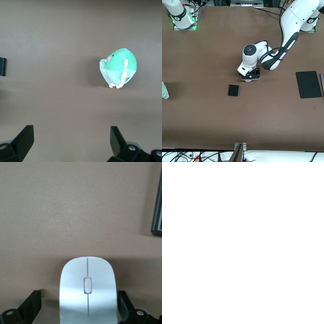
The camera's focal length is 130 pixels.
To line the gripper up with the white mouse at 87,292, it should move 1.0 centimeters right and 2.0 centimeters up.
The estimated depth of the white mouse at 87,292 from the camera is 12.5 centimeters.
